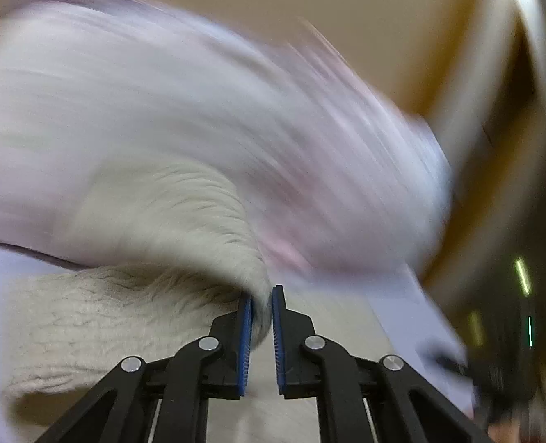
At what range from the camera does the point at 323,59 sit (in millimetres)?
367

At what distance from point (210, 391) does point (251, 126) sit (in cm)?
29.6

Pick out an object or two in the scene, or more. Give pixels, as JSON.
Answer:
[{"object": "sweater", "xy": [167, 243]}]

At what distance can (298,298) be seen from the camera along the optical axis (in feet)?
1.229

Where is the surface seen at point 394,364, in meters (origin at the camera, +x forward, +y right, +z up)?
(0.061, 0.037, -0.043)

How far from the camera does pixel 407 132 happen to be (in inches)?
16.01

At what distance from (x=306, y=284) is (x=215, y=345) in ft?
1.161

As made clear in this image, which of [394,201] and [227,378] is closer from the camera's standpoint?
[227,378]

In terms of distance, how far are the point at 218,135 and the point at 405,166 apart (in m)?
0.326

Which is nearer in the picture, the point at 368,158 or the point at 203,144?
the point at 203,144

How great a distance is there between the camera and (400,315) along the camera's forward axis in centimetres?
45.1

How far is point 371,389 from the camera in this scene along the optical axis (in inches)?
2.37

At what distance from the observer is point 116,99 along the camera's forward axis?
0.209 m

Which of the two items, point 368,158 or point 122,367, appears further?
point 368,158

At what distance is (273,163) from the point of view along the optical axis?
0.336 m

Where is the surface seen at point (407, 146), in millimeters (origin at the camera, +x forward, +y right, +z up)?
(404, 248, 141)

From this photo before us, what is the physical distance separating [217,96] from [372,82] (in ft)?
1.179

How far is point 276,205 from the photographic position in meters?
0.362
